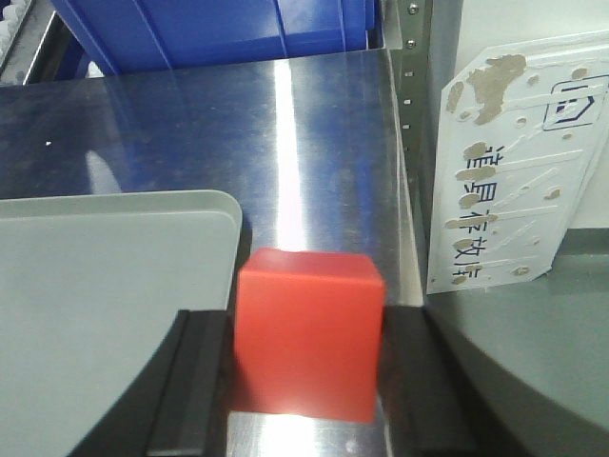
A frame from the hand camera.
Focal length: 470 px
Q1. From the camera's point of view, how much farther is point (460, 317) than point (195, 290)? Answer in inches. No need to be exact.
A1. 31in more distance.

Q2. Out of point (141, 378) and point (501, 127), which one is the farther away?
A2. Point (501, 127) is the more distant one.

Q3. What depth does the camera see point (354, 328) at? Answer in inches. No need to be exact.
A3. Looks like 4in.

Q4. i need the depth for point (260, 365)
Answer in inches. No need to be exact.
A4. 4in.

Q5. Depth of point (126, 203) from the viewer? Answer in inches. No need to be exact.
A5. 15in.

